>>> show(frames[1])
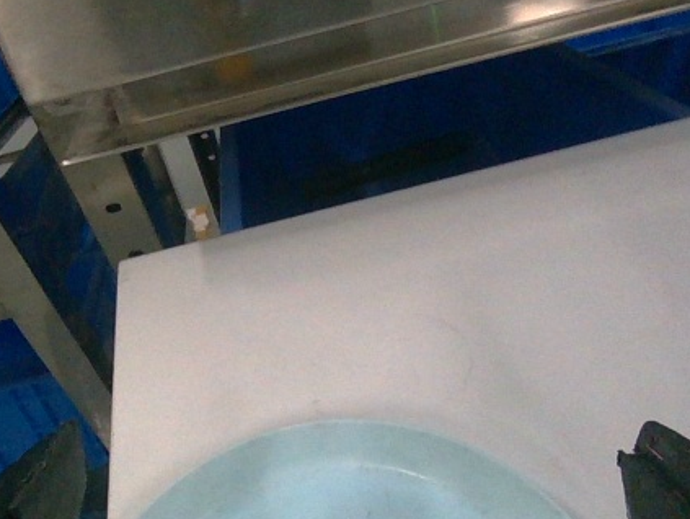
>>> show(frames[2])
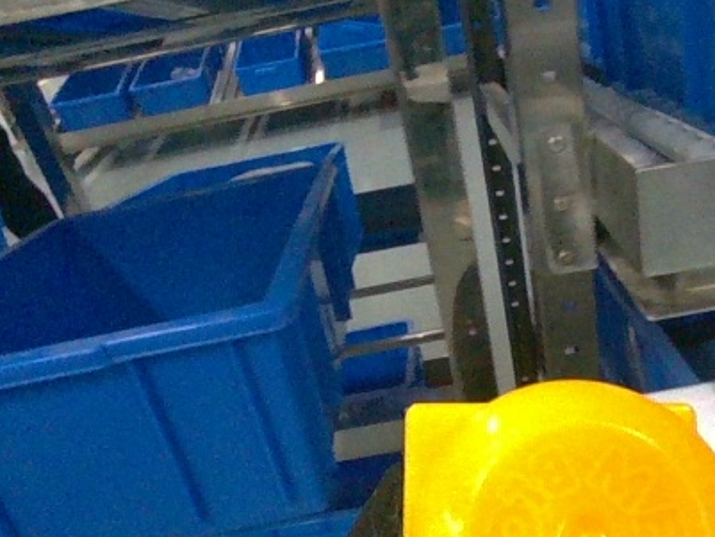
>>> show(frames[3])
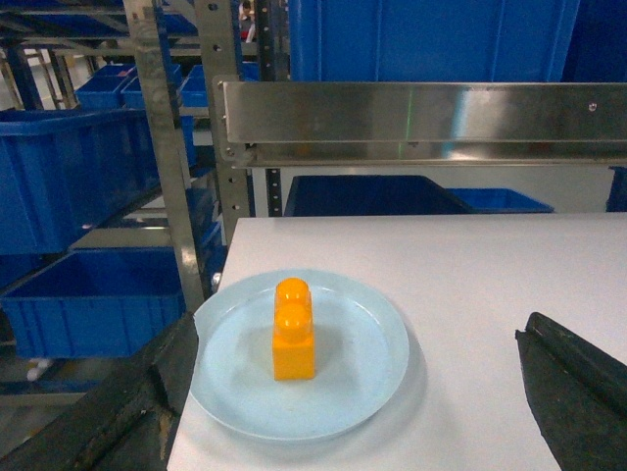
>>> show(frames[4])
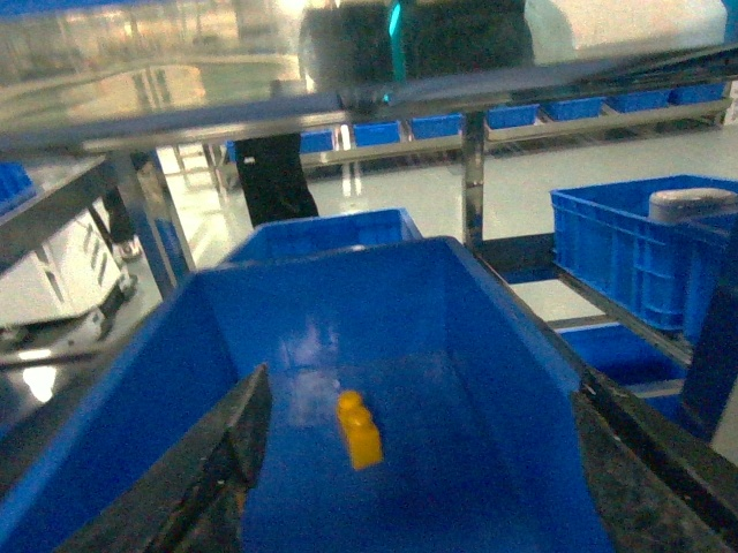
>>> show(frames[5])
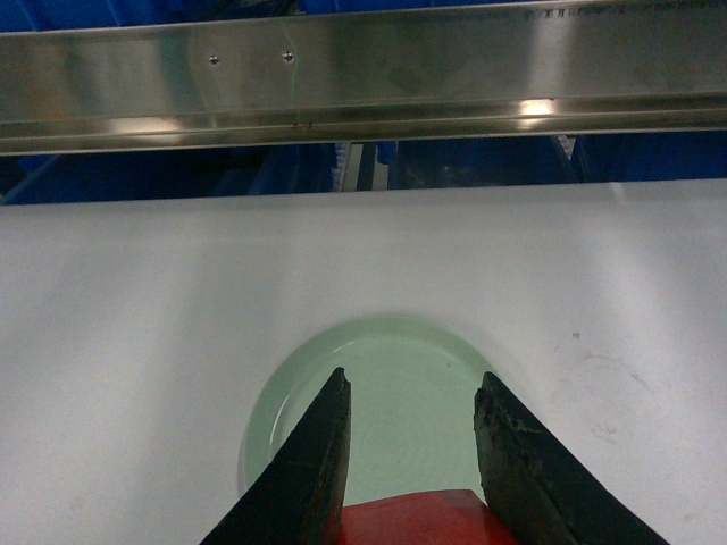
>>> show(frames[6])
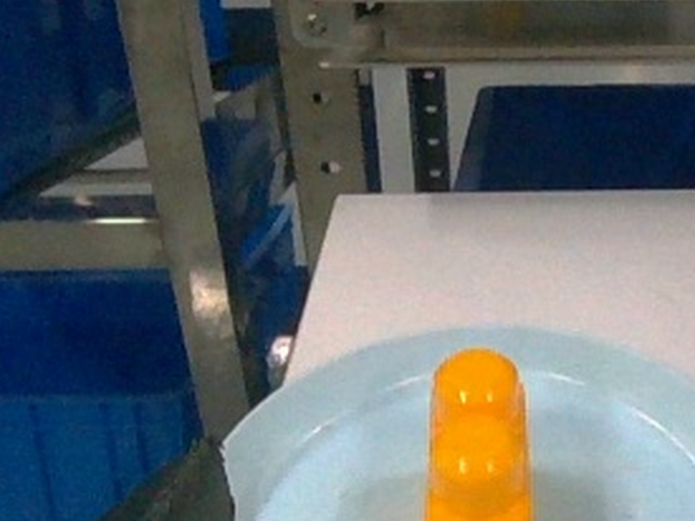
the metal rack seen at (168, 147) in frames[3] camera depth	57 cm
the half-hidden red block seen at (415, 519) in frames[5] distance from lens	8 cm
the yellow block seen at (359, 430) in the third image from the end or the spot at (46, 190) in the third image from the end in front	the yellow block seen at (359, 430) in the third image from the end
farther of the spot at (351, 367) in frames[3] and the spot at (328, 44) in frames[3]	the spot at (328, 44) in frames[3]
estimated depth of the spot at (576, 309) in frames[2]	60 cm
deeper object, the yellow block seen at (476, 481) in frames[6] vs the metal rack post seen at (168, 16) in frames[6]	the metal rack post
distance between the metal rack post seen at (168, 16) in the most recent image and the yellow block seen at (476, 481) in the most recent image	41 cm
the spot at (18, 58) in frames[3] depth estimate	107 cm
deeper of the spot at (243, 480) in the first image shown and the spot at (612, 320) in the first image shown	the spot at (612, 320) in the first image shown
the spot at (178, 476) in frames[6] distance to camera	9 cm
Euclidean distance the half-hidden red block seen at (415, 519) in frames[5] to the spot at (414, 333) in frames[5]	27 cm
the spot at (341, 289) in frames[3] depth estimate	39 cm
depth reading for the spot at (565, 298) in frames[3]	40 cm
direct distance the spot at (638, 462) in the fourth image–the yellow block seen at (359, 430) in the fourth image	41 cm
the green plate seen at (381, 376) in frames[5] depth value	34 cm
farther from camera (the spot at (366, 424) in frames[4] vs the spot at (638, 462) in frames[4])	the spot at (366, 424) in frames[4]
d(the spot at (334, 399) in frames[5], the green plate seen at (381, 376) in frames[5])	26 cm
